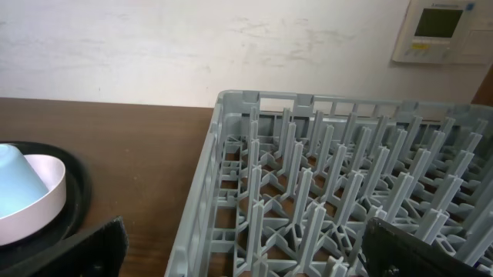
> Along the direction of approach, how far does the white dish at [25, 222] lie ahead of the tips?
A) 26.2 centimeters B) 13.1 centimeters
B
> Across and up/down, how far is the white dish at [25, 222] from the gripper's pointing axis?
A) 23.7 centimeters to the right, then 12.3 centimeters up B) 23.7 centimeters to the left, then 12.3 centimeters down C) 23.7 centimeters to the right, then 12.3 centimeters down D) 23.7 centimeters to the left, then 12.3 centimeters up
B
